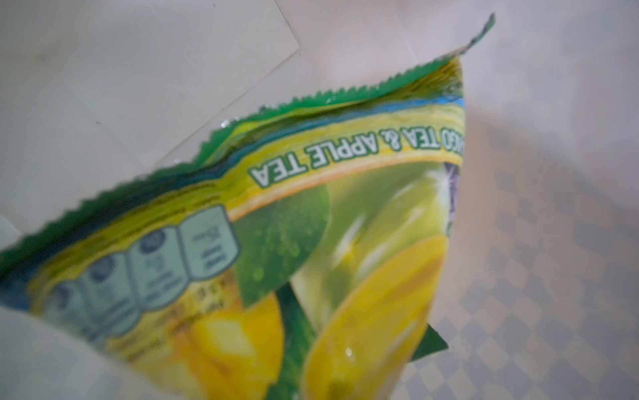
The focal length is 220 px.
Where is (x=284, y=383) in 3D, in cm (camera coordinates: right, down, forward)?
(-1.1, 5.1, 6.4)

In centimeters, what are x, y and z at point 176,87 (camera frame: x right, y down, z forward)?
(-10.6, -6.9, 16.1)

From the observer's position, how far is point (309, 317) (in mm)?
67

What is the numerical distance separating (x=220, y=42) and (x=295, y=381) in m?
0.185

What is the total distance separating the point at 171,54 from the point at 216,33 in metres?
0.034

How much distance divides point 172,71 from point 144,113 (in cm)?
3.7

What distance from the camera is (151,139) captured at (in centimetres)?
16.9

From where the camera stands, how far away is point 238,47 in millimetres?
158

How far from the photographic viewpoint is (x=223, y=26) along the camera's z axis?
0.153m

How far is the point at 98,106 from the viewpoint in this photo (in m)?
0.161

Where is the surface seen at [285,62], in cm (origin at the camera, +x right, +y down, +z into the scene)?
(-2.8, -8.7, 16.3)

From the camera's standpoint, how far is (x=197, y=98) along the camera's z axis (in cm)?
16.4

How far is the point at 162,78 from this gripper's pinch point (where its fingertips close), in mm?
181

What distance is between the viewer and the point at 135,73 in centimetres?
15.7

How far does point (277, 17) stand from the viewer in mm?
155

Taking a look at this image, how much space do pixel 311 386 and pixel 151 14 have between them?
0.694 ft

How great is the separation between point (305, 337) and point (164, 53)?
0.188 m

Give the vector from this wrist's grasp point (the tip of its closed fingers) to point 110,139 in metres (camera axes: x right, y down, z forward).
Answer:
(-0.160, -0.086, 0.074)

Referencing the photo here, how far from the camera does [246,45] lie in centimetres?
15.8

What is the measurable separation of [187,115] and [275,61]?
2.97 inches
